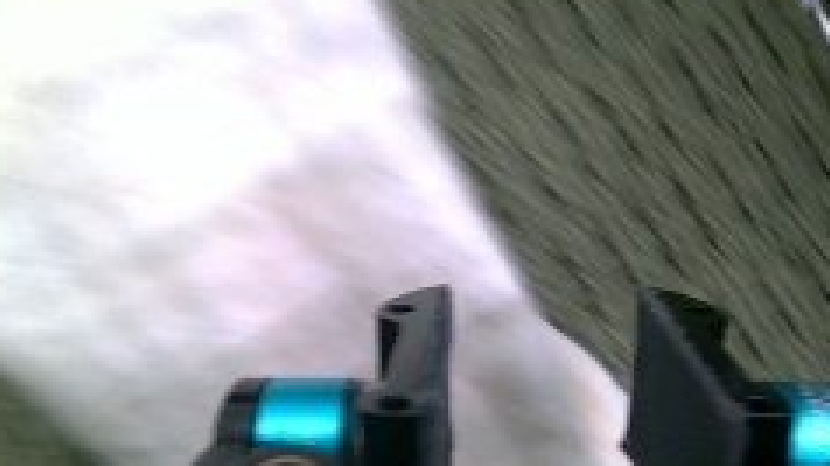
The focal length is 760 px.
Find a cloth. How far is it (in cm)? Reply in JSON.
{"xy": [183, 194], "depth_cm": 14.7}
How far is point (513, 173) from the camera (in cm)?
15.6
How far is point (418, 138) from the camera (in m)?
0.153
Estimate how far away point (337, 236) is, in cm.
15.1
